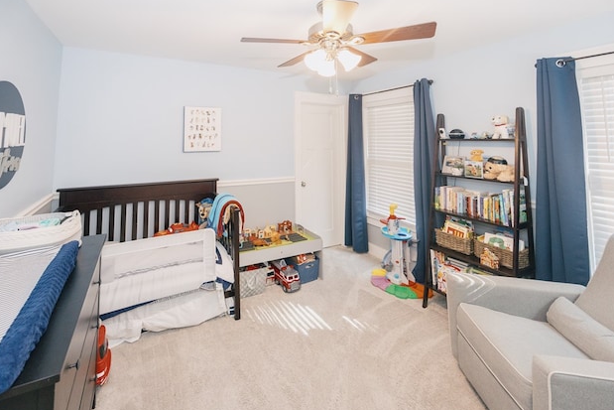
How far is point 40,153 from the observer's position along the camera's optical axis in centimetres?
228

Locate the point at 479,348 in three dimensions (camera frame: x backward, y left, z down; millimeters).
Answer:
(-1580, -925, 771)

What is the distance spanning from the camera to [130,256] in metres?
2.31

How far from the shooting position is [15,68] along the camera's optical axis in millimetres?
1762

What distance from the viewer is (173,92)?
9.93ft

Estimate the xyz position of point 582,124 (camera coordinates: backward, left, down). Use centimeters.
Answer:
(-202, -189, -55)

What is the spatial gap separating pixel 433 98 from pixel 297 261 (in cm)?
218

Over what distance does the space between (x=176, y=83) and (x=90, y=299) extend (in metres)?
2.48

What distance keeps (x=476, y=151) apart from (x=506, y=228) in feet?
2.22

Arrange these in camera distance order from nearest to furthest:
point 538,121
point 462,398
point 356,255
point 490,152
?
point 462,398
point 538,121
point 490,152
point 356,255

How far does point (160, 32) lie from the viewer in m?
2.32

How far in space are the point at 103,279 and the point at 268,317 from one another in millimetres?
1255

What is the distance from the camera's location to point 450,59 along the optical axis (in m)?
2.81

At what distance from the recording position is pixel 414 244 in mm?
3272

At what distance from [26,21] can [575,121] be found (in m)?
3.59

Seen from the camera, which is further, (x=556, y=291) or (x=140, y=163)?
(x=140, y=163)

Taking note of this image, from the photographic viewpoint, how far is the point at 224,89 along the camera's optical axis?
3.27 m

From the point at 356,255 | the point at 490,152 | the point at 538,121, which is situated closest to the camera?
the point at 538,121

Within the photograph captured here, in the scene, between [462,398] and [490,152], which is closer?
[462,398]

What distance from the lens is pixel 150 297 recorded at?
7.23 feet

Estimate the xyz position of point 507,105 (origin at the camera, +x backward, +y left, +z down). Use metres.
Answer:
(-2.42, -1.63, -0.81)

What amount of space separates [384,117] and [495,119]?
1.49 metres

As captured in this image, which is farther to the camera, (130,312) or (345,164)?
(345,164)
